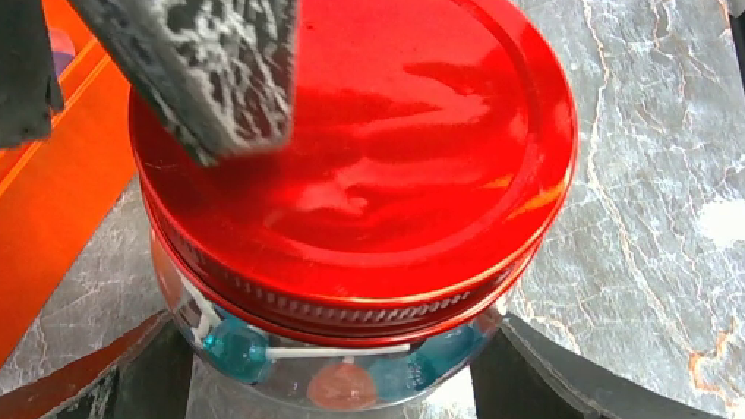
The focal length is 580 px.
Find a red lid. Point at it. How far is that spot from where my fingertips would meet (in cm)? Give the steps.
Where the fingertips would meet: at (334, 312), depth ≈ 14.9 cm
Red lid: at (422, 173), depth ≈ 7.4 cm
Forward = object depth - fingertip depth = 7.4 - 14.9 = -7.5 cm
Right of the fingertips ≈ 1.2 cm
Down from the fingertips ≈ -2.7 cm
Distance = √(forward² + right² + down²) = √((-7.5)² + 1.2² + (-2.7)²) = 8.1 cm
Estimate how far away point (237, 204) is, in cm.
7.1
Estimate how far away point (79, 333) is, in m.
0.191
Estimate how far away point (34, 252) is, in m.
0.178
